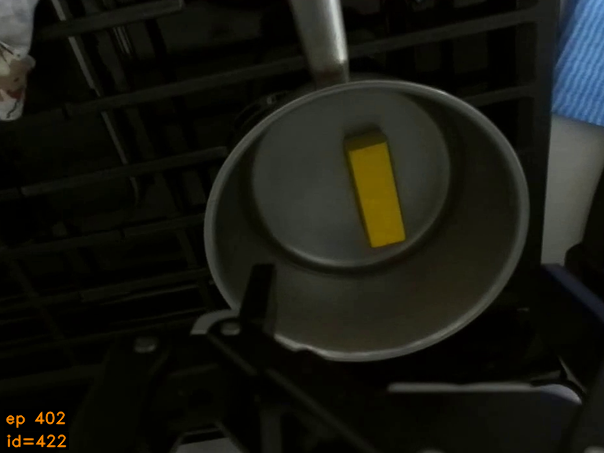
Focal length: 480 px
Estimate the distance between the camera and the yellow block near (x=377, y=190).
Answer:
0.33 meters
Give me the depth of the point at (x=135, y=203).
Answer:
0.39 meters
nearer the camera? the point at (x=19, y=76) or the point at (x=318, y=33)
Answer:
the point at (x=318, y=33)
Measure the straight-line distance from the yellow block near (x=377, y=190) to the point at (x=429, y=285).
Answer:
0.09 meters
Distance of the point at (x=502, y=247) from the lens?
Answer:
0.30 meters
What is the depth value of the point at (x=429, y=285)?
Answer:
0.36 meters
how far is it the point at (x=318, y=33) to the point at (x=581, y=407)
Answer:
0.20 meters
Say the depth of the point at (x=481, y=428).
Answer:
0.09 meters
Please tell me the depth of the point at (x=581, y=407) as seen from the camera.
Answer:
0.08 meters
